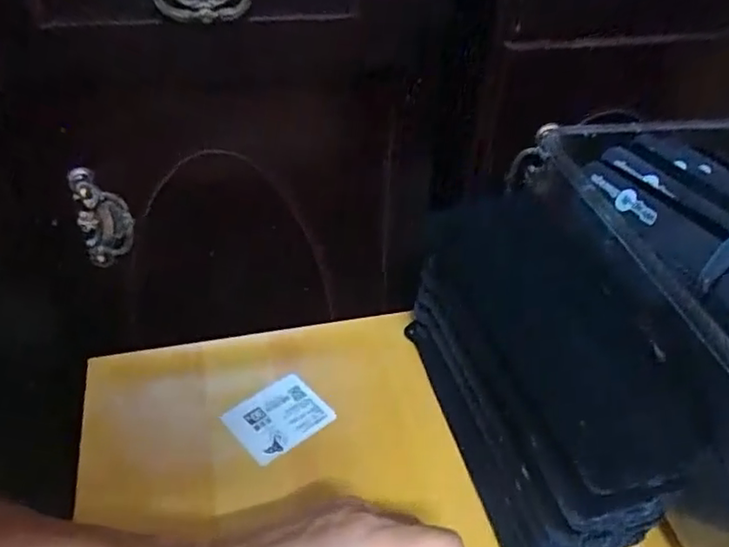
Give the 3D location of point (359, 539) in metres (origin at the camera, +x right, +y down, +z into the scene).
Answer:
(-0.002, 0.113, 0.263)

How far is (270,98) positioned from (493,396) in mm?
289

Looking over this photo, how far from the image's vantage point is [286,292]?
1.843 feet

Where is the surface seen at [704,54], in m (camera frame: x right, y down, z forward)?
(0.273, -0.176, 0.506)

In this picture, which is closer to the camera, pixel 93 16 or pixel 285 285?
pixel 93 16

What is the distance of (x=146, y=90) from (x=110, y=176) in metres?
0.079

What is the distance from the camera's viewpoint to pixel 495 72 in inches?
20.00

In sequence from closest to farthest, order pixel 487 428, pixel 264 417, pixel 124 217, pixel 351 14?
pixel 487 428, pixel 264 417, pixel 351 14, pixel 124 217

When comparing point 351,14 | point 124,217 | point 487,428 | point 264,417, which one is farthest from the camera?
point 124,217

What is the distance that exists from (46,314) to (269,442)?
0.891 ft

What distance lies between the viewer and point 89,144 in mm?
476

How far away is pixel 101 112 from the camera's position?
0.461m

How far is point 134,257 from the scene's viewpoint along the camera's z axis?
53.9 cm

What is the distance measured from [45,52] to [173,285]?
0.206m

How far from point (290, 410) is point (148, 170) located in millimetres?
220

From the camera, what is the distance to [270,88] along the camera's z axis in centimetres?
48.9

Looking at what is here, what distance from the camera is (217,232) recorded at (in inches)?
21.09

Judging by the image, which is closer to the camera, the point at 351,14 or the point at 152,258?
the point at 351,14

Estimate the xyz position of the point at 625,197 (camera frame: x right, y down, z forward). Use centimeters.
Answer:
(15.5, -4.5, 37.2)

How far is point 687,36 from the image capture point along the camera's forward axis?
49.6 centimetres

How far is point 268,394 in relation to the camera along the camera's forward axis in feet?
1.389

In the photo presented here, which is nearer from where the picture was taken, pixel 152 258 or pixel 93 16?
pixel 93 16

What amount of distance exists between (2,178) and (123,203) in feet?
0.280
